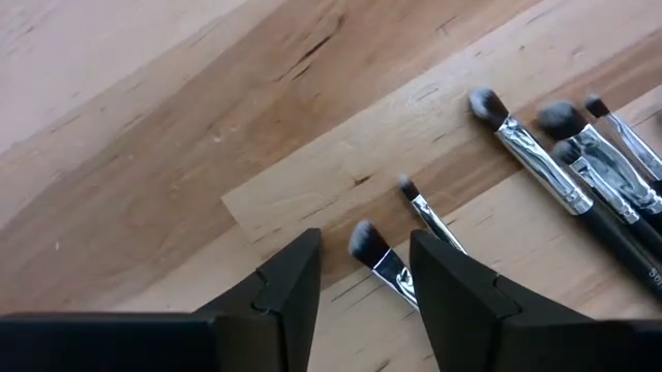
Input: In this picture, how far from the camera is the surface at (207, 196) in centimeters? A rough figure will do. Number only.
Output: 10
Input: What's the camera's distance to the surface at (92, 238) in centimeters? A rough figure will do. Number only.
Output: 10
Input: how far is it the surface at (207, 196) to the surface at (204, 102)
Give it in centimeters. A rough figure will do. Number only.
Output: 3
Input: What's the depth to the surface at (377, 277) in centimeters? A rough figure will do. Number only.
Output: 11
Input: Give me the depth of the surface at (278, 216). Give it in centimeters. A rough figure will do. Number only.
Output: 10
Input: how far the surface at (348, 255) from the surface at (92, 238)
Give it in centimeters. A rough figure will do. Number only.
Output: 8
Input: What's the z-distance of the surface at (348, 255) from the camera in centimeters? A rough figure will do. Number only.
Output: 11
